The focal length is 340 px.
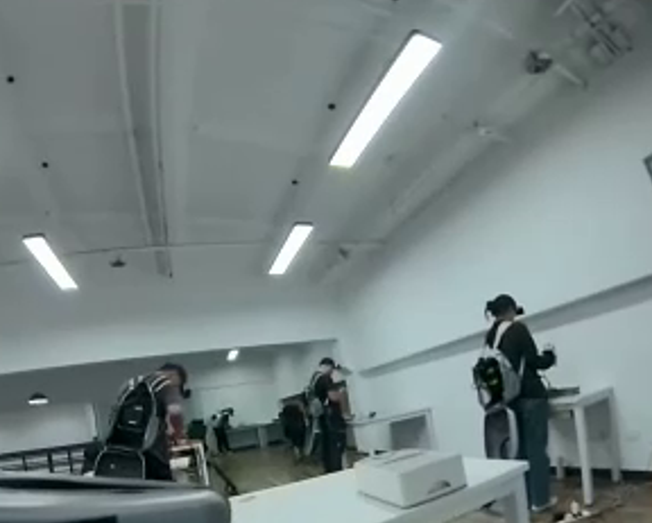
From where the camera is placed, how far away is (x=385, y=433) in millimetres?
4635

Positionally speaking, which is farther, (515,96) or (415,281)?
(415,281)

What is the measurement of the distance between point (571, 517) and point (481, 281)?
7.374 feet

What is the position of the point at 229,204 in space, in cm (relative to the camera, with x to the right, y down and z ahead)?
(-110.8, -68.3, 402.7)

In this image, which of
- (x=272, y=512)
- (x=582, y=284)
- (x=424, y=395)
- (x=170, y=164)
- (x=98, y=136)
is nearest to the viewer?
(x=272, y=512)

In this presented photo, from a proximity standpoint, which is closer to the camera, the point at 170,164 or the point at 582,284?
the point at 582,284

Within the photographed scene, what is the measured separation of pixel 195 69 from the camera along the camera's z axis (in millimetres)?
2477

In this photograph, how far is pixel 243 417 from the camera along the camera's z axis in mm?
5488

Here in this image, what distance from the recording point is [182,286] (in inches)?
194.31

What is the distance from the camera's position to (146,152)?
3.00 m

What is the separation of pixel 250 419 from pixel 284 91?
5088 mm

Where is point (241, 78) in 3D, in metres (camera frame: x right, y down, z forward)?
(-0.642, -1.449, 2.638)

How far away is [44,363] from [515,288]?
18.639 feet

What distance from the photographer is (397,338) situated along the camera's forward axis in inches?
173.86

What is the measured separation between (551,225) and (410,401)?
2814mm

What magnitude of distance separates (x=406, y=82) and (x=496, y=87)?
114.2 centimetres

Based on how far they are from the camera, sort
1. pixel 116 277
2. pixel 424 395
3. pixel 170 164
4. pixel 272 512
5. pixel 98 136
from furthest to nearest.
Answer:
1. pixel 116 277
2. pixel 424 395
3. pixel 170 164
4. pixel 98 136
5. pixel 272 512

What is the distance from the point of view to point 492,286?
10.194 feet

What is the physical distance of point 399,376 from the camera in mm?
4416

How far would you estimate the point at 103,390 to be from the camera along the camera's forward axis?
458.2 centimetres

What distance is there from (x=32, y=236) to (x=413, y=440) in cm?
489.2

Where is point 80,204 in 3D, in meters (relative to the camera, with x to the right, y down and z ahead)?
(-2.668, -0.765, 3.427)

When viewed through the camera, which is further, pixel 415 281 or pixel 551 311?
pixel 415 281
